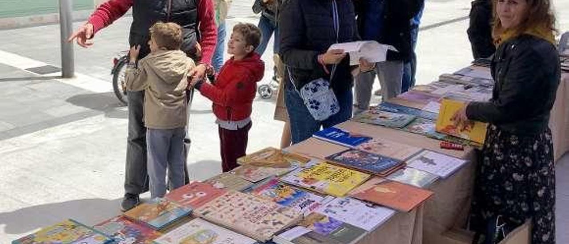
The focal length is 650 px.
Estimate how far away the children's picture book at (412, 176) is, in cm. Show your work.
Edge pixels: (385, 177), (438, 177)
Physical size ≈ 23.2 cm
Apparent size = 438 − 385 = 53 px
Distance = focal length × physical size ÷ apparent size = 650 × 23.2 ÷ 53 = 284.5 cm
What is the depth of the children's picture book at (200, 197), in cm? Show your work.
Edge pixels: (165, 197), (227, 190)
Physical size ≈ 24.0 cm
Apparent size = √((227 − 165)² + (197 − 190)²) = 62 px
Distance = focal length × physical size ÷ apparent size = 650 × 24.0 ÷ 62 = 251.6 cm
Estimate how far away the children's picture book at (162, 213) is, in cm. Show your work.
Edge pixels: (124, 214), (192, 210)
Physical size ≈ 24.5 cm
Apparent size = √((192 − 124)² + (214 − 210)²) = 68 px
Distance = focal length × physical size ÷ apparent size = 650 × 24.5 ÷ 68 = 234.2 cm
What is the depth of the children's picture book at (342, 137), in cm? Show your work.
Edge pixels: (313, 135), (372, 139)
Physical size ≈ 30.1 cm
Apparent size = √((372 − 313)² + (139 − 135)²) = 59 px
Distance = focal length × physical size ÷ apparent size = 650 × 30.1 ÷ 59 = 331.6 cm
